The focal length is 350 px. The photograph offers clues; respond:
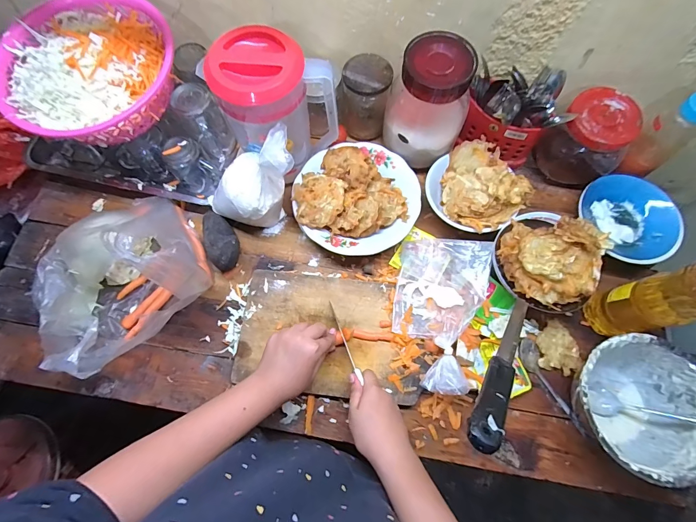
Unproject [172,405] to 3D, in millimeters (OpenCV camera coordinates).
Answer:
(-259, 213, 526)

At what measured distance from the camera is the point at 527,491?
1187mm

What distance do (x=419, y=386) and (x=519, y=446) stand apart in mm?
165

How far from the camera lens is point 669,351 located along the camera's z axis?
1.580 ft

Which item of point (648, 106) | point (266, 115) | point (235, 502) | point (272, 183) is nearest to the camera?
point (235, 502)

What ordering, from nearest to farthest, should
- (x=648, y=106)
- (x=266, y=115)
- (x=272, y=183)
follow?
1. (x=266, y=115)
2. (x=272, y=183)
3. (x=648, y=106)

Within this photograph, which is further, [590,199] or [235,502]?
[590,199]

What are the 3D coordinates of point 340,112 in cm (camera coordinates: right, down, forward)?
(-1.3, -26.8, 63.4)

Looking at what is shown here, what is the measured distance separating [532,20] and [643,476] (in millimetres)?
606

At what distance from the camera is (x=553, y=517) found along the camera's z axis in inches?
45.72

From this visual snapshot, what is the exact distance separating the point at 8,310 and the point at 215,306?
327mm

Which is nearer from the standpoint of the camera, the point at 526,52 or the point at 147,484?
the point at 147,484

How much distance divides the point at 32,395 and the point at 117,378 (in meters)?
0.928

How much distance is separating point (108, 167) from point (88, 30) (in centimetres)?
24.1

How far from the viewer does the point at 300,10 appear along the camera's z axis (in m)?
0.551

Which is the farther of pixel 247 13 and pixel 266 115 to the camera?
pixel 247 13

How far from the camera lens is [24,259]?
1.965ft

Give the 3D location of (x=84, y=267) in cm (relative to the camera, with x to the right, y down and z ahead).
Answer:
(-39.0, 0.9, 52.3)

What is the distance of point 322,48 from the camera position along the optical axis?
23.99 inches

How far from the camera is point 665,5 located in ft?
1.466

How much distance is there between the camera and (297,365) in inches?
17.47

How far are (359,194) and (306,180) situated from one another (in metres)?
0.093

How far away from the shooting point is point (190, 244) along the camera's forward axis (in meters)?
0.594
